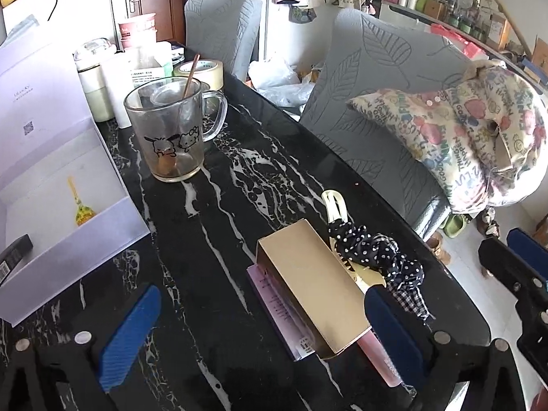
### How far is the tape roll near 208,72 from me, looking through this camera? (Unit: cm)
It's about 42 cm away.

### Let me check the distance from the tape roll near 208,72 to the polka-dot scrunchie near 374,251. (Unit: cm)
Best guess: 43 cm.

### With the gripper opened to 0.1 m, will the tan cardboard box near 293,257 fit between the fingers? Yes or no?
yes

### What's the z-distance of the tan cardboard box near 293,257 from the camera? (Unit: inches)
7 in, roughly.

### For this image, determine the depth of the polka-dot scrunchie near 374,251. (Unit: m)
Roughly 0.19 m from the viewpoint.

